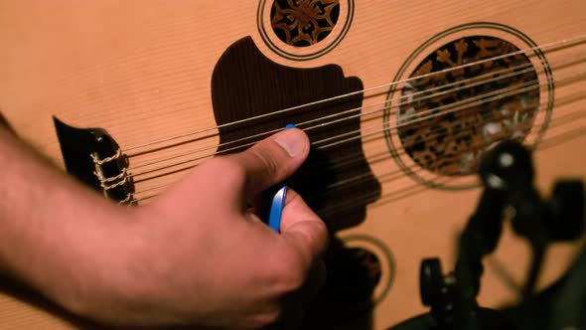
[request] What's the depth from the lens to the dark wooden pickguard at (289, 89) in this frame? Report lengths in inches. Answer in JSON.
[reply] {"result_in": 14.9}
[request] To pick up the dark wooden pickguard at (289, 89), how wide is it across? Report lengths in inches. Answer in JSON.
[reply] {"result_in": 3.9}
